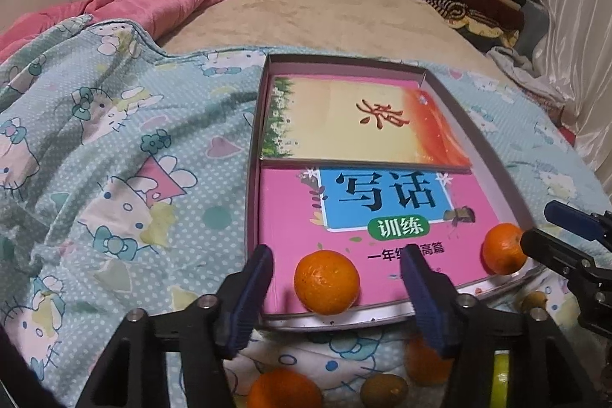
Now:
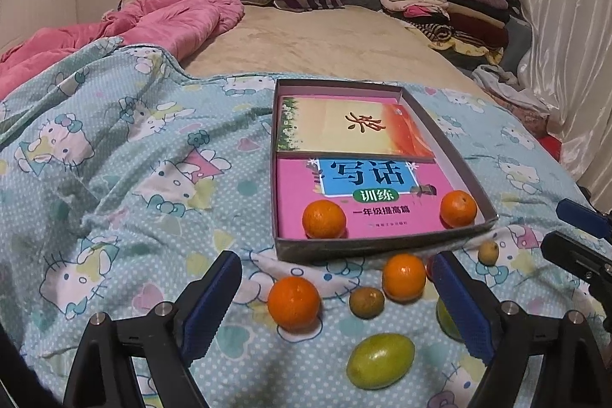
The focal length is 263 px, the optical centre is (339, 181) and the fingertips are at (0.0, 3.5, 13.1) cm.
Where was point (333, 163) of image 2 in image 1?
[340, 176]
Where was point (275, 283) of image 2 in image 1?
[259, 375]
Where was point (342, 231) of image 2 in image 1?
[354, 298]
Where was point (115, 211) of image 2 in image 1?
[65, 240]
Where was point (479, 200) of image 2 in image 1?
[525, 229]
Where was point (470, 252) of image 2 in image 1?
[513, 305]
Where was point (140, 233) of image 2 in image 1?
[83, 286]
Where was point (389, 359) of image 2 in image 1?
out of view
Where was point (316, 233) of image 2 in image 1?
[316, 307]
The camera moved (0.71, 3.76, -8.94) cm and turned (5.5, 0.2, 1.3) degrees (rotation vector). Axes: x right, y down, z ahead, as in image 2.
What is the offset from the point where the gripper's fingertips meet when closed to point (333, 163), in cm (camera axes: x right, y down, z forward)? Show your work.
Match in image 1: (340, 176)
Lens distortion: small
Corrected for the turn = (340, 176) rotated by (-5.5, -0.2, -1.3) degrees = (339, 201)
Shift in y = 201 − 163 = 38 px
Pixels from centre = 201 − 181 = 20 px
Depth = (focal length × move down − pixels from centre × move ahead) / shift = (263 × 3.76 − 20 × (-8.94)) / 38 = (988.88 − (-178.8)) / 38 = 1167.68 / 38 = 30.7 cm
Right of the camera = (x − centre x) × depth / focal length = (333 − 339) × 30.7 / 263 = -0.7 cm
Down from the camera = (y − centre y) × depth / focal length = (163 − 181) × 30.7 / 263 = -2.1 cm
Offset = (right, down, depth) − fingertips = (-0.7, -2.1, 30.7) − (0.0, 3.5, 13.1) = (-0.7, -5.6, 17.6) cm
Would the fingertips close on that exact spot? no
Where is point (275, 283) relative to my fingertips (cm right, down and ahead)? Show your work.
Match in image 1: (259, 375)
Lens distortion: too large to triangulate
Depth ≈ 17.6 cm
Right of the camera ≈ -4.6 cm
Down from the camera ≈ 7.4 cm
Offset = (right, down, depth) − fingertips = (-4.6, 7.4, 17.6) − (0.0, 3.5, 13.1) = (-4.6, 3.9, 4.5) cm
Would the fingertips close on that exact spot? no
